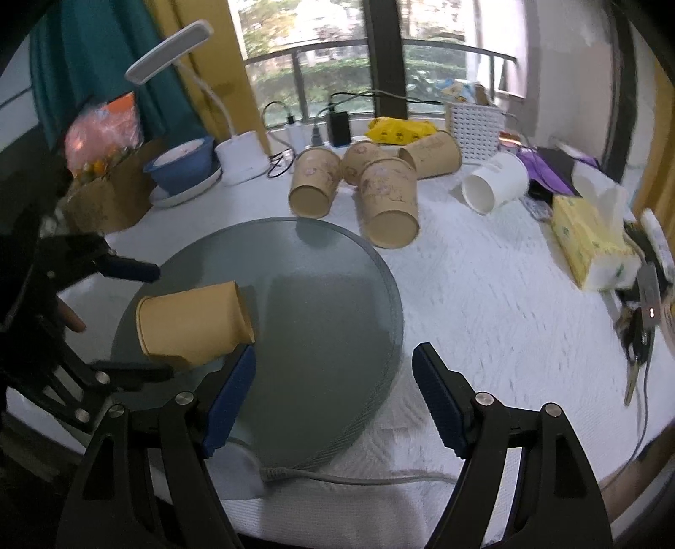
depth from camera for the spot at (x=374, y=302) 22.5 cm
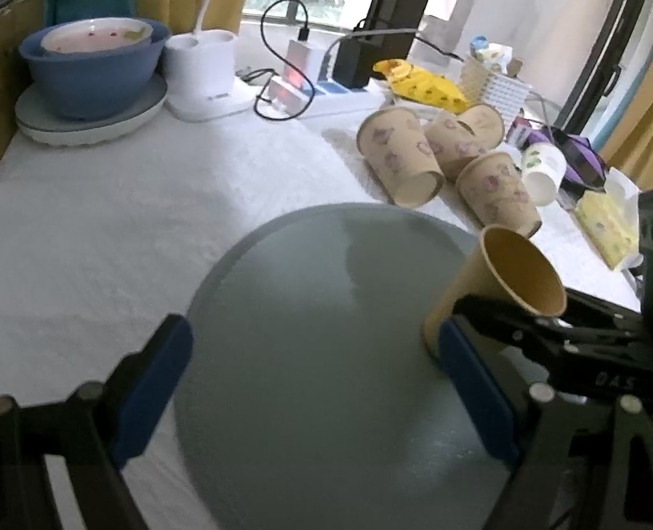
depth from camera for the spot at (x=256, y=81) 43.3 cm
